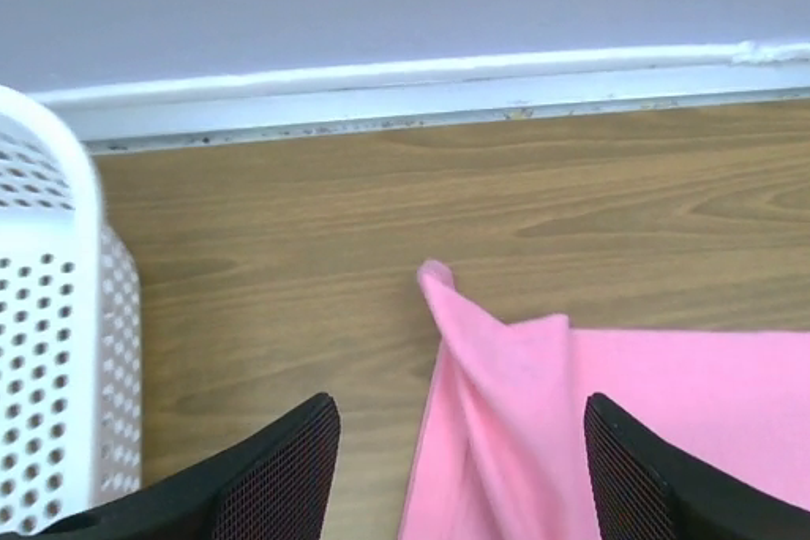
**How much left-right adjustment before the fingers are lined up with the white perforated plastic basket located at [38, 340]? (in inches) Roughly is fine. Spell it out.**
Left by eight inches.

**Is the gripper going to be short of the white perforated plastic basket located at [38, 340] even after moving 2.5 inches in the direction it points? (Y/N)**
Y.

